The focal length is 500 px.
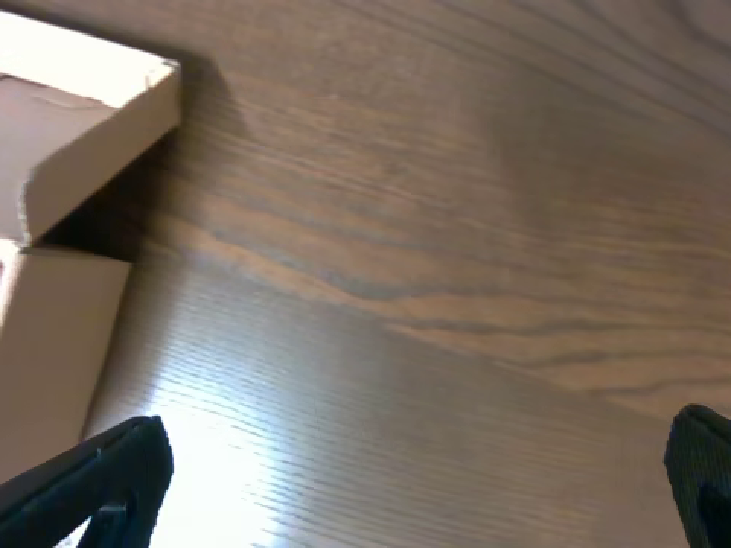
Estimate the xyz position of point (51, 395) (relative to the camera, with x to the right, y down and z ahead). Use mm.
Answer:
(-173, 67, 287)

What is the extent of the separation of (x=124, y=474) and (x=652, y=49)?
0.384 m

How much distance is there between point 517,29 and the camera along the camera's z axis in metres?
0.326

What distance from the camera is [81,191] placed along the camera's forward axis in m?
0.257

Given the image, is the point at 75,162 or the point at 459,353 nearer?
the point at 75,162

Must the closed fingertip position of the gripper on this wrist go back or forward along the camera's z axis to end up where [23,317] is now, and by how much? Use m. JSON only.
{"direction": "forward", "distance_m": 0.153}

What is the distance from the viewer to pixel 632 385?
31.5 centimetres

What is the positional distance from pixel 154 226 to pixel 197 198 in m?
0.033

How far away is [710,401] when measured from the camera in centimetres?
31.1

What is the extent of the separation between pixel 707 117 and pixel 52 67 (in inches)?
17.07

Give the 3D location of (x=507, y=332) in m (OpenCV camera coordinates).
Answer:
(0.095, 0.039, 0.320)

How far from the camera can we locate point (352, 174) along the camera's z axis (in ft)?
1.079

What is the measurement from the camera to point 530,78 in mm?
325

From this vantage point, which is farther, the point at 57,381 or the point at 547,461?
the point at 547,461

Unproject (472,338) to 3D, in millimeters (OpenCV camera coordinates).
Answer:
(71, 43, 321)

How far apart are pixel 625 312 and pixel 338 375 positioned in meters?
0.195

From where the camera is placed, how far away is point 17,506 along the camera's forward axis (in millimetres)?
66

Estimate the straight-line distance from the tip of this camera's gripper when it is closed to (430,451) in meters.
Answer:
0.242

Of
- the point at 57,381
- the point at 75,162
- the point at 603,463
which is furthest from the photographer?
the point at 603,463

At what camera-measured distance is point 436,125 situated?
0.327m

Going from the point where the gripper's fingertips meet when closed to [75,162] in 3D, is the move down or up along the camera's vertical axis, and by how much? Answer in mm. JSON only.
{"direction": "up", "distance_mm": 87}

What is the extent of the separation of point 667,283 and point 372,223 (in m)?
0.203

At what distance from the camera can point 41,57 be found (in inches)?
12.84

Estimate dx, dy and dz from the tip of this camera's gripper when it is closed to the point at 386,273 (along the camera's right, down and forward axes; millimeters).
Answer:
(7, -35, 231)

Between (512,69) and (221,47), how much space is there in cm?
19.5

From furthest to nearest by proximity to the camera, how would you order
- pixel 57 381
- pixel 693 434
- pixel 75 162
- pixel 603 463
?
pixel 603 463 > pixel 57 381 > pixel 75 162 > pixel 693 434

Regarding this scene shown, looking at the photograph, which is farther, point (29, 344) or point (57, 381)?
point (57, 381)
